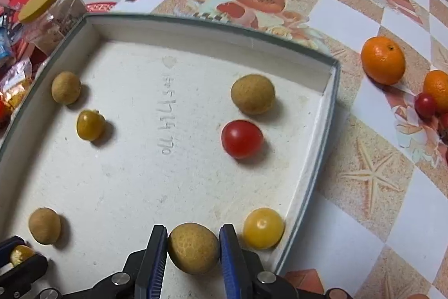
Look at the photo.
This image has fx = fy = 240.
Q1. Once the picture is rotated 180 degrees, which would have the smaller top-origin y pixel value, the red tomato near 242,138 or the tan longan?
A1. the tan longan

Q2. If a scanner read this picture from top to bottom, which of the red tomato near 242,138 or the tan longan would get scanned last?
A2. the tan longan

